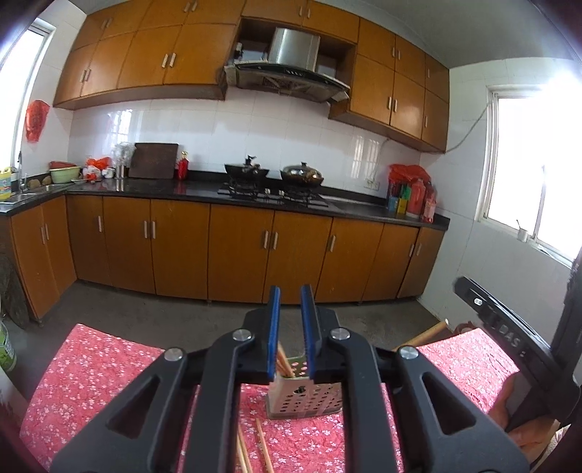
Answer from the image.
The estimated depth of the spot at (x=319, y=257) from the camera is 147 cm.
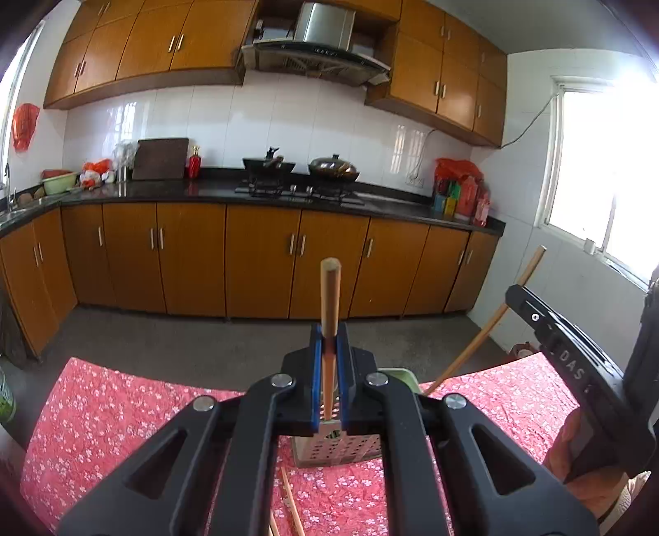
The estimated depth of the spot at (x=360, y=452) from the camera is 26 cm.
